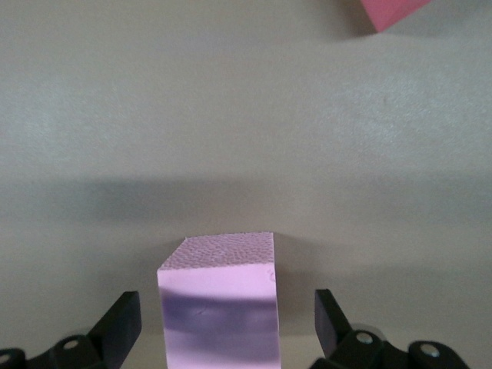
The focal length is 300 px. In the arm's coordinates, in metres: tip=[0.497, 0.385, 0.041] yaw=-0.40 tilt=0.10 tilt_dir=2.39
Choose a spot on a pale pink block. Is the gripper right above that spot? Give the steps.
Pale pink block: pixel (219, 285)
Going straight down, the gripper lands at: (228, 294)
Error right in the image: about 0.000 m
Error up in the image: about 0.016 m
Image right, in the arm's axes = (cos(yaw), sin(yaw)) = (cos(-0.40), sin(-0.40)) = (0.921, -0.389)
Image up, in the arm's axes = (-sin(yaw), cos(yaw)) = (0.389, 0.921)
Move = error right * image right + error up * image up = 0.000 * (0.921, -0.389) + 0.016 * (0.389, 0.921) = (0.006, 0.015) m
Goal = tip + move = (0.497, 0.385) + (0.006, 0.015) = (0.503, 0.400) m
Distance to move = sqrt(0.006^2 + 0.015^2) = 0.016 m
Lined up (within 0.02 m)? 0.016 < 0.02, so yes
